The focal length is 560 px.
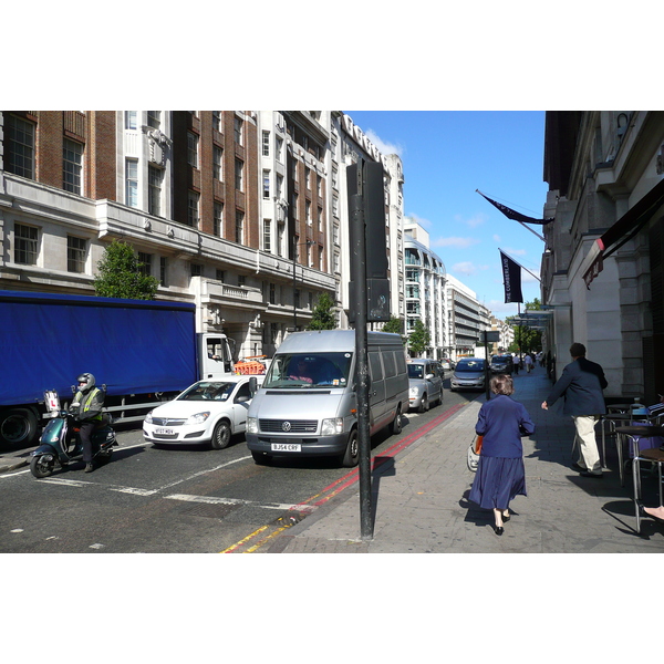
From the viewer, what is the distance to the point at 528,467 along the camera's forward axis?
28.9 feet

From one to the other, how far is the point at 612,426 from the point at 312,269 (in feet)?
140

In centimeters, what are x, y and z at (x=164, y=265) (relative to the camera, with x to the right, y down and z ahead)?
(-924, -369, 3111)

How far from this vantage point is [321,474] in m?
9.20

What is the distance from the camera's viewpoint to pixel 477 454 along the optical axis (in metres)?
6.39

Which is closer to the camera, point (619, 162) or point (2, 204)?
point (619, 162)

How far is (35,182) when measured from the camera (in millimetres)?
22766

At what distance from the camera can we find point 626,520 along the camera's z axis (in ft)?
19.2

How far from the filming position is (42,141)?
23625 mm

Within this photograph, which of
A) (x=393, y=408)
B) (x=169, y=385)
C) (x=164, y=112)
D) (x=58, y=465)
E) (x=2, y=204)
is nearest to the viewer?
(x=58, y=465)

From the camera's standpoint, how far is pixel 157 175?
30672mm

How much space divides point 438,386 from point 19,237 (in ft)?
57.3

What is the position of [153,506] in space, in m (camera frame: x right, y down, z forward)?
(-2.31, 2.25, 7.30)

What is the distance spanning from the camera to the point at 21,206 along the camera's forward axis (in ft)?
72.0

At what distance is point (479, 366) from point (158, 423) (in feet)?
67.4

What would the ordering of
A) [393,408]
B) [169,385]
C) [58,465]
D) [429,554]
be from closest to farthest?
[429,554], [58,465], [393,408], [169,385]

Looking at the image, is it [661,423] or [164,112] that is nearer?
[661,423]

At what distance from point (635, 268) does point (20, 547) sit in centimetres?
1175

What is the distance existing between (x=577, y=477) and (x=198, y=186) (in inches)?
1225

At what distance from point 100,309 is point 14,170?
1206 centimetres

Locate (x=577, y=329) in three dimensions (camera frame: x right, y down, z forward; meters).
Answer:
(7.12, -0.08, 16.39)

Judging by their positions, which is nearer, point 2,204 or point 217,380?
point 217,380

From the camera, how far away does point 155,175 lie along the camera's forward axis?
30.5m
